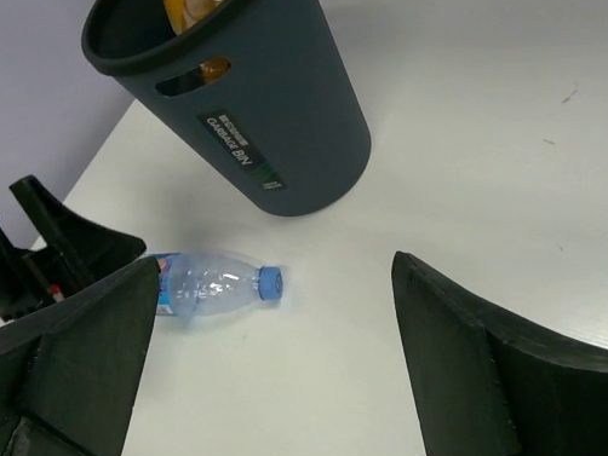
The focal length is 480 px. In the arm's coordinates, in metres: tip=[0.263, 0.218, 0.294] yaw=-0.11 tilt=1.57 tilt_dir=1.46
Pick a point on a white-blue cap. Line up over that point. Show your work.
White-blue cap: pixel (269, 278)
Going straight down, the gripper lands at: (455, 452)
Gap right in the image ~ -0.132 m
Gap up in the image ~ 0.157 m
Image right, in the arm's axes = (cos(yaw), sin(yaw)) = (cos(-0.11), sin(-0.11)) = (0.994, -0.110)
Image up, in the arm's axes = (-sin(yaw), cos(yaw)) = (0.110, 0.994)
Move = gap right * image right + gap up * image up = -0.132 * (0.994, -0.110) + 0.157 * (0.110, 0.994) = (-0.114, 0.171) m
Target = tip + move = (0.263, 0.218) + (-0.114, 0.171) = (0.149, 0.389) m
Length of the move = sqrt((-0.114)**2 + 0.171**2) = 0.206 m
Already lined up (within 0.02 m)? 0.206 >= 0.02, so no
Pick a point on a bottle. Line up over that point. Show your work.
Bottle: pixel (201, 284)
Going straight down, the gripper lands at: (455, 452)
Gap right in the image ~ -0.187 m
Gap up in the image ~ 0.148 m
Image right, in the arm's axes = (cos(yaw), sin(yaw)) = (cos(-0.11), sin(-0.11)) = (0.994, -0.110)
Image up, in the arm's axes = (-sin(yaw), cos(yaw)) = (0.110, 0.994)
Move = gap right * image right + gap up * image up = -0.187 * (0.994, -0.110) + 0.148 * (0.110, 0.994) = (-0.170, 0.168) m
Target = tip + move = (0.263, 0.218) + (-0.170, 0.168) = (0.093, 0.386) m
Length of the move = sqrt((-0.170)**2 + 0.168**2) = 0.239 m
Already lined up (within 0.02 m)? 0.239 >= 0.02, so no
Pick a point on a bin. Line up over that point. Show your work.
Bin: pixel (277, 125)
Going straight down, the gripper lands at: (455, 452)
Gap right in the image ~ -0.065 m
Gap up in the image ~ 0.225 m
Image right, in the arm's axes = (cos(yaw), sin(yaw)) = (cos(-0.11), sin(-0.11)) = (0.994, -0.110)
Image up, in the arm's axes = (-sin(yaw), cos(yaw)) = (0.110, 0.994)
Move = gap right * image right + gap up * image up = -0.065 * (0.994, -0.110) + 0.225 * (0.110, 0.994) = (-0.040, 0.231) m
Target = tip + move = (0.263, 0.218) + (-0.040, 0.231) = (0.223, 0.449) m
Length of the move = sqrt((-0.040)**2 + 0.231**2) = 0.234 m
Already lined up (within 0.02 m)? 0.234 >= 0.02, so no
